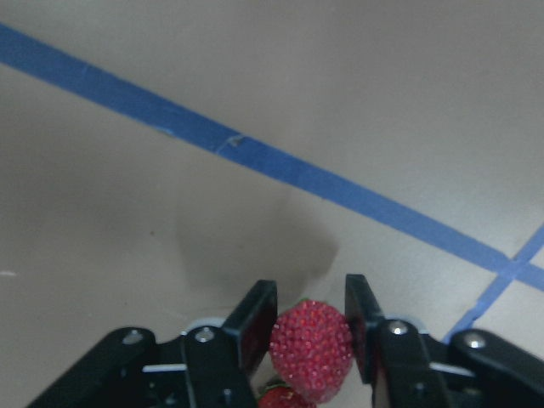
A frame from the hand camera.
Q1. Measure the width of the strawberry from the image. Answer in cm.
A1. roughly 2.9 cm

